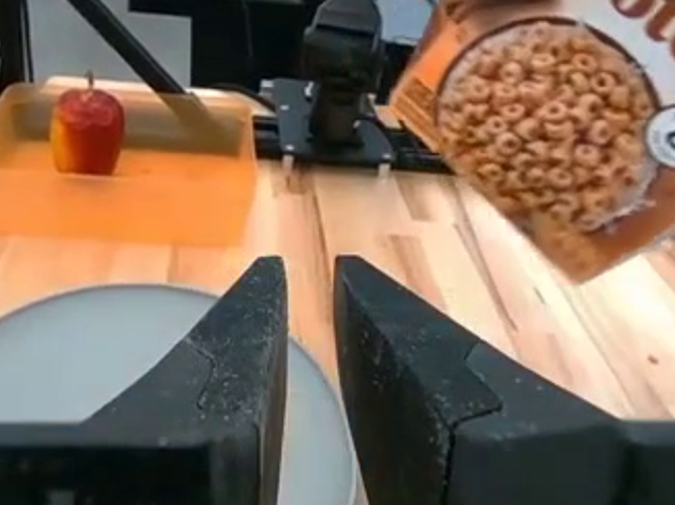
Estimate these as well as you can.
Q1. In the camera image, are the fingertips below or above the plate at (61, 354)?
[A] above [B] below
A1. A

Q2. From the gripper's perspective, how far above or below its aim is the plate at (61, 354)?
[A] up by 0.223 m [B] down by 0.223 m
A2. B

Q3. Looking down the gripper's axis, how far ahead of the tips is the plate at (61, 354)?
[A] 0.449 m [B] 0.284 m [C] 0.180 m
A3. B

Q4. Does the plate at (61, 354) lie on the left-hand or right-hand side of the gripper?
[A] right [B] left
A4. B

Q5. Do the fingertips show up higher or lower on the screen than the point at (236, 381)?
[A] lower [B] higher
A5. B

